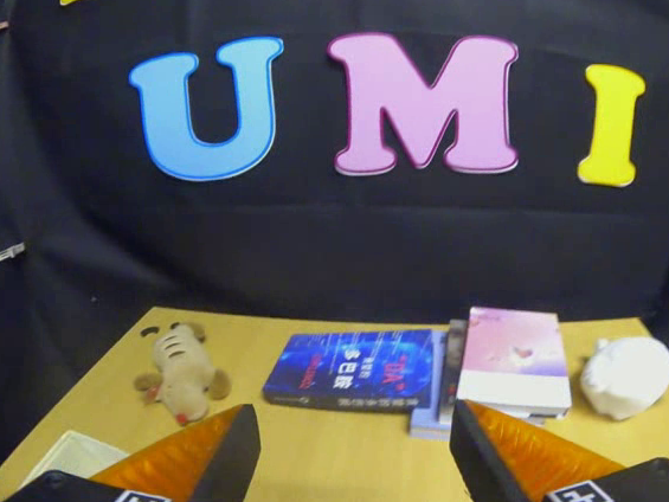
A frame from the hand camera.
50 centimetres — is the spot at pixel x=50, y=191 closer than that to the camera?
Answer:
No
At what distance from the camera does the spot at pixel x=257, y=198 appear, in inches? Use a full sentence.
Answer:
Measured from the camera, the spot at pixel x=257, y=198 is 31.1 inches away.
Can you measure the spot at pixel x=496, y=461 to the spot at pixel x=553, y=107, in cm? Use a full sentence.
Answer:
A straight line from the spot at pixel x=496, y=461 to the spot at pixel x=553, y=107 would be 74.0 centimetres long.
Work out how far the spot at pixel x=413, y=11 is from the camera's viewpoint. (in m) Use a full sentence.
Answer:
Measured from the camera, the spot at pixel x=413, y=11 is 0.576 metres away.
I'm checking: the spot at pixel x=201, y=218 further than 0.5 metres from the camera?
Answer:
Yes
